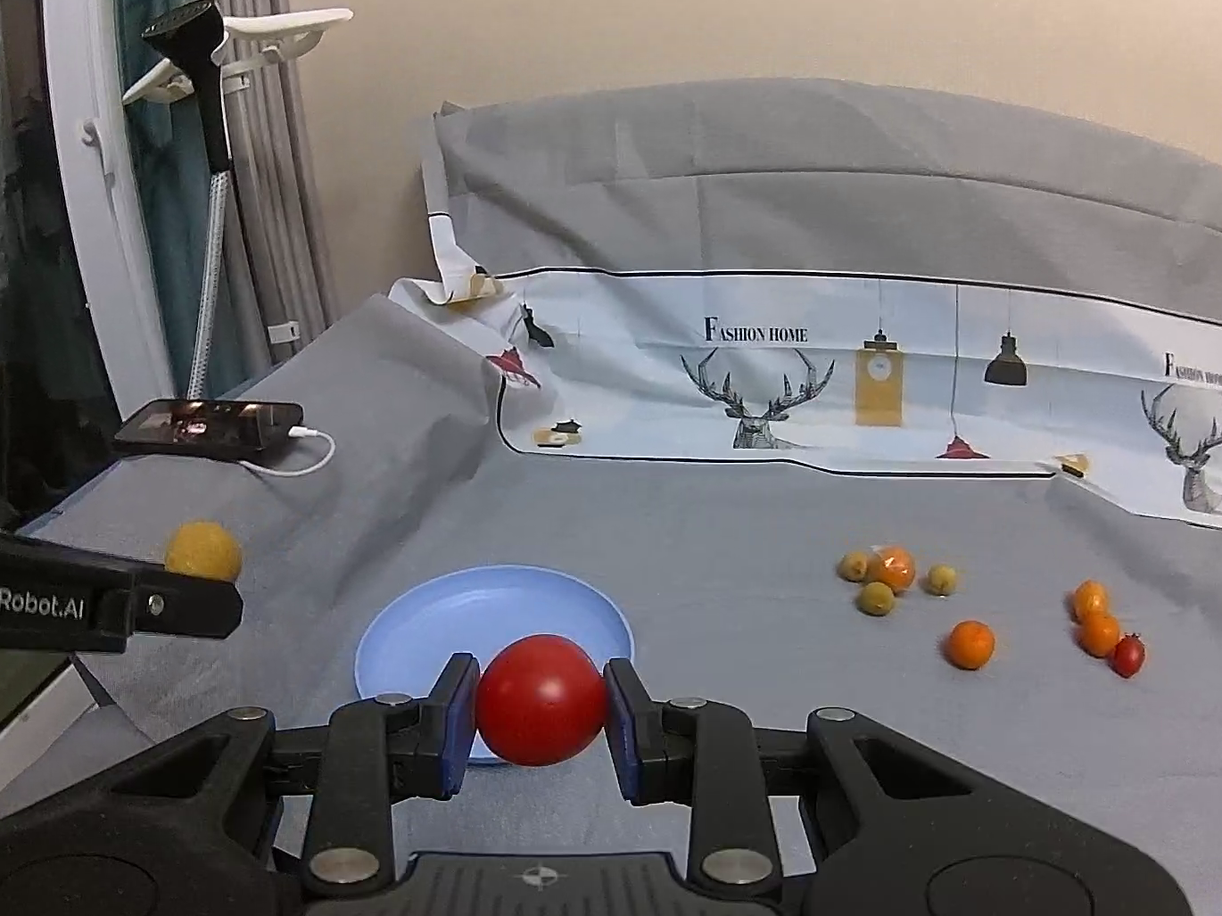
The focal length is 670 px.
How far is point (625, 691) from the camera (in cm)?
11.5
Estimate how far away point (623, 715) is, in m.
0.107
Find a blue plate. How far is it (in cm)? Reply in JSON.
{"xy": [471, 611], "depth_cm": 52.3}
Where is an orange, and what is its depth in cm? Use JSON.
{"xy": [972, 639], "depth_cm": 41.6}
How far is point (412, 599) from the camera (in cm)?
51.6
